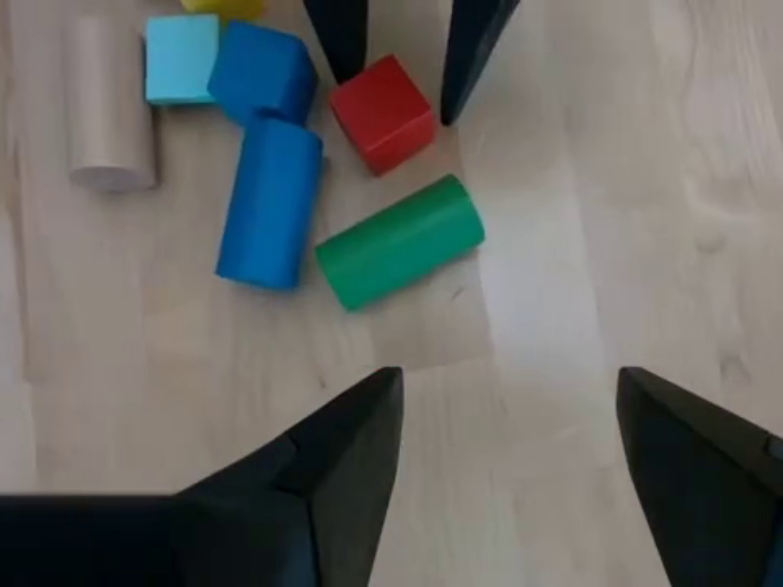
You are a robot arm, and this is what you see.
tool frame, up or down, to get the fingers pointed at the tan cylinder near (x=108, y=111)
Up

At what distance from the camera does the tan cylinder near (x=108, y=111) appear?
20.0 centimetres

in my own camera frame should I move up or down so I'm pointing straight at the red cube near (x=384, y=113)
Up

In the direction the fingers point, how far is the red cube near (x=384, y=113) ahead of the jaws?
12.3 centimetres

